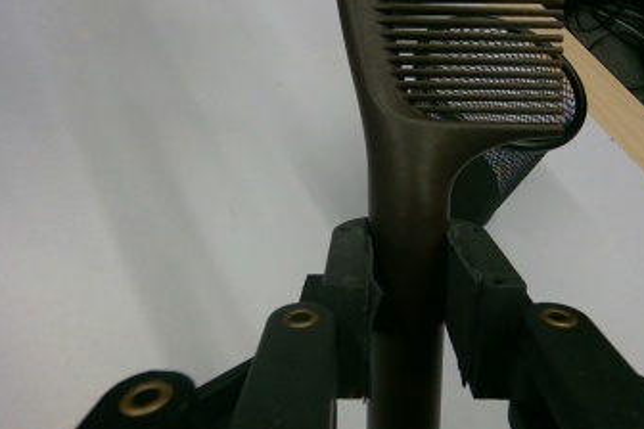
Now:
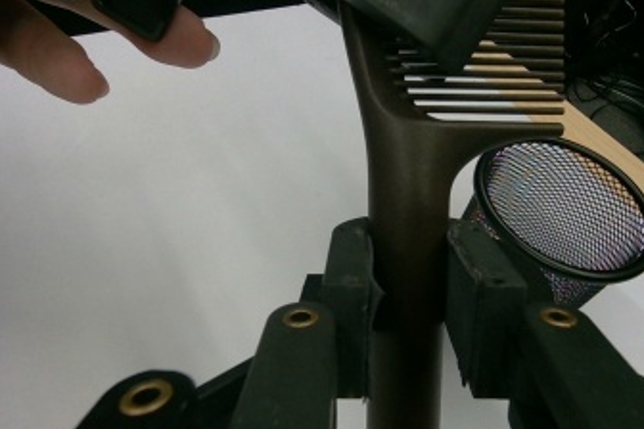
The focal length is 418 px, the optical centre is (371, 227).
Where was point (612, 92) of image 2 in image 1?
[615, 22]
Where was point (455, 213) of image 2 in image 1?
hidden
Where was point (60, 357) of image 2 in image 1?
[25, 217]
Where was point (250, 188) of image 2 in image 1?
[212, 75]
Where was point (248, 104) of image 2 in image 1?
out of view
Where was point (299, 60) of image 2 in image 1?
out of view
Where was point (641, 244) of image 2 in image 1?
[569, 124]
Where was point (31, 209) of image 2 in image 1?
out of view
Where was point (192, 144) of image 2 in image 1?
[154, 28]
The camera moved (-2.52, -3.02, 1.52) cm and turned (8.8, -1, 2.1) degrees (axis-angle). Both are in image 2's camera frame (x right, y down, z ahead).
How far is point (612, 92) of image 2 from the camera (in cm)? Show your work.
In image 1: (615, 22)
Lens distortion: small
Corrected for the turn = (615, 22) rotated by (-8.8, 1, -2.1) degrees = (603, 87)
Disparity in x = 603 - 612 = -9 px, too small to triangulate
Estimated depth ~ 165.5 cm
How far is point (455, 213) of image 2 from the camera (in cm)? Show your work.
In image 1: hidden, so can't triangulate
Estimated depth ~ 31.2 cm
